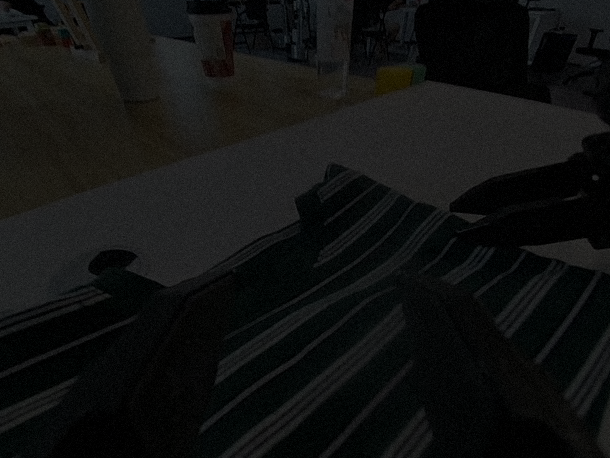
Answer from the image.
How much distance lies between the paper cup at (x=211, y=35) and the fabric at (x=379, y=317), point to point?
59.5 centimeters
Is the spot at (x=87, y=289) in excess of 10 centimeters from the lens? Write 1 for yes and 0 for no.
1
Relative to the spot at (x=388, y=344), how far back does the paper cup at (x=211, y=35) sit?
40.2 centimeters
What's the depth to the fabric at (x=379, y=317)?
17.9 centimeters
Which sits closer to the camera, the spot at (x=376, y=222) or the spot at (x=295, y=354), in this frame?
the spot at (x=295, y=354)
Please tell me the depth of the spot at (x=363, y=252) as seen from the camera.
22.5 centimeters
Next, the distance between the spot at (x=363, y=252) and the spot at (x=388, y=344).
7.5 centimeters
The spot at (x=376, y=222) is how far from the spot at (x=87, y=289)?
19.7 centimeters
